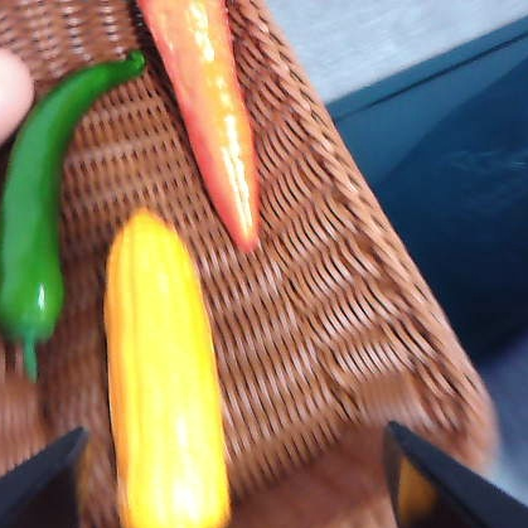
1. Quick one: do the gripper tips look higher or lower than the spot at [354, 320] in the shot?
lower
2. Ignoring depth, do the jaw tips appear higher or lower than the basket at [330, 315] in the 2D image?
lower
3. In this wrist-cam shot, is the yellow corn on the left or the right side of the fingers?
left
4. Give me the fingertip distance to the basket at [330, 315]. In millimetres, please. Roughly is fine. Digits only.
158
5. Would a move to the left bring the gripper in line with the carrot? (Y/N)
Y
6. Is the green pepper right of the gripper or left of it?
left
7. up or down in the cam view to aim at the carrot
up
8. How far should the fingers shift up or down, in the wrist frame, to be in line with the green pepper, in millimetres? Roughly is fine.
up: 14
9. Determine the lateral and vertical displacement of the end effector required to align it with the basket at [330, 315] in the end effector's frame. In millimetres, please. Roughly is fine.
right: 43, then down: 30
